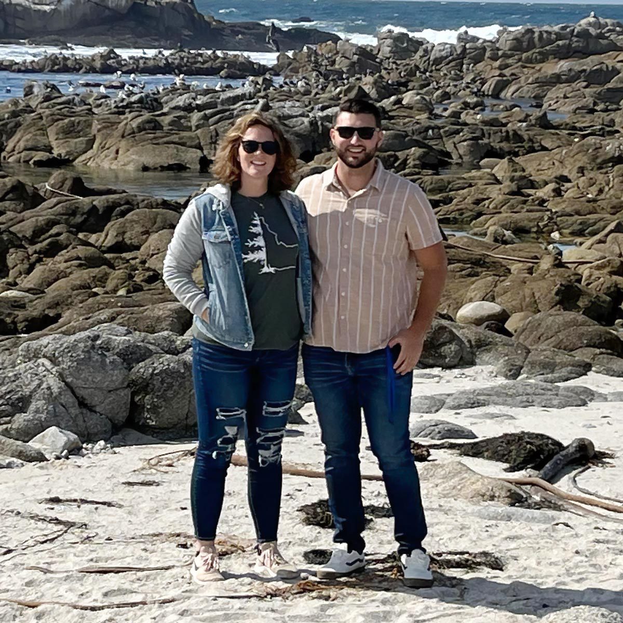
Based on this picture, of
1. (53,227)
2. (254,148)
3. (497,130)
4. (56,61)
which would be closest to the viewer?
(254,148)

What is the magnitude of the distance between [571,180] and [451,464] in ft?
84.0

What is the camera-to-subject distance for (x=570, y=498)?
20.2 feet

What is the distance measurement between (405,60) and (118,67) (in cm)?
2038

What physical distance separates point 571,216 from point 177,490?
810 inches

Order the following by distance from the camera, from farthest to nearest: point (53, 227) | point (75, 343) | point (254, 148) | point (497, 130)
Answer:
point (497, 130)
point (53, 227)
point (75, 343)
point (254, 148)

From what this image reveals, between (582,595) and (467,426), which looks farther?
(467,426)

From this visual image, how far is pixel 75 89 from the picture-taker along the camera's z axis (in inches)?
2397

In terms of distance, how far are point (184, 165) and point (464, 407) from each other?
28260 mm

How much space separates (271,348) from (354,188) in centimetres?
74

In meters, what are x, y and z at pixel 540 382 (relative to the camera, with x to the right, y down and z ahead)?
(2.12, 0.66, 10.02)

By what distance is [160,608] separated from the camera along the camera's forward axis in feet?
14.3

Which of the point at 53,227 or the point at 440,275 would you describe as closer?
the point at 440,275

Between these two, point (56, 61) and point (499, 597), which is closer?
point (499, 597)

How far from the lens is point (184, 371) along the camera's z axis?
8.16 metres

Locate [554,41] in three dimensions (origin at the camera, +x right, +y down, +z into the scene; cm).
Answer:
(1574, -1749, 7006)

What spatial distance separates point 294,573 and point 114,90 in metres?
60.9

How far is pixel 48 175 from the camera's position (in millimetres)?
34656

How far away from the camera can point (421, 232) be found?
4.38 metres

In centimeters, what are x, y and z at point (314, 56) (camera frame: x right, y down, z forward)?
(19, -1728, 7331)

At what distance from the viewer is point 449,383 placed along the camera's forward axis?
10039 mm

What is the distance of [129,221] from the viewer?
21.9 metres

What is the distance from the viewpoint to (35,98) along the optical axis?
46.6m
